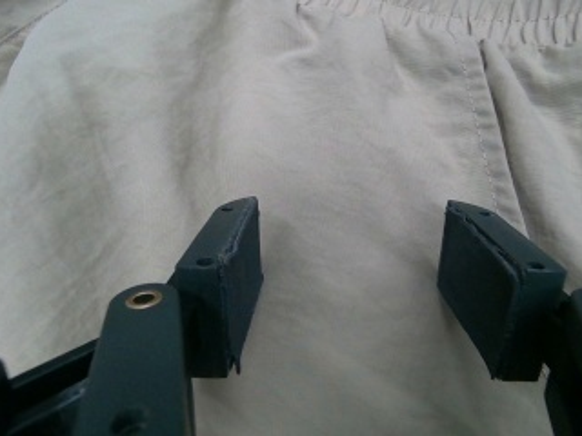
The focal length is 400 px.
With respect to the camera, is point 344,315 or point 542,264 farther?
point 344,315

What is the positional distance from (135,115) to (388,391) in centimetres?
12.9

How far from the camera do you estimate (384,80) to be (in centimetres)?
15.8

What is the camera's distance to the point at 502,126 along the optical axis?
13.8cm

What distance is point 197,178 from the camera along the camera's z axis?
137 mm

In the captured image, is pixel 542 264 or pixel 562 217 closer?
pixel 542 264

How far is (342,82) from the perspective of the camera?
0.157 m

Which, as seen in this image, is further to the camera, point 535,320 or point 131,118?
point 131,118

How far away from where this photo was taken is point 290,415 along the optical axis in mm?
96

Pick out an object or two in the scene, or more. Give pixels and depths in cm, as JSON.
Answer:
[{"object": "shorts", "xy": [344, 137], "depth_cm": 13.9}]

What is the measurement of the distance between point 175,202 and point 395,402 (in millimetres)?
89

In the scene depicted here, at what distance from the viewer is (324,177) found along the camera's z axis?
128 mm

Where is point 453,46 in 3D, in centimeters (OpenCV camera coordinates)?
(6.8, -7.2, 16.0)

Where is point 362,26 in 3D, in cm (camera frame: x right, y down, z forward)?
(3.1, -8.4, 17.0)

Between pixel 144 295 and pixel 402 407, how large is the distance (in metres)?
0.065

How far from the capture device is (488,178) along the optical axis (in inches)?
4.89

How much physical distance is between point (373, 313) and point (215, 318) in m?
0.046

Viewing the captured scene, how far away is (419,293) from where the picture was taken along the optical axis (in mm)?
105
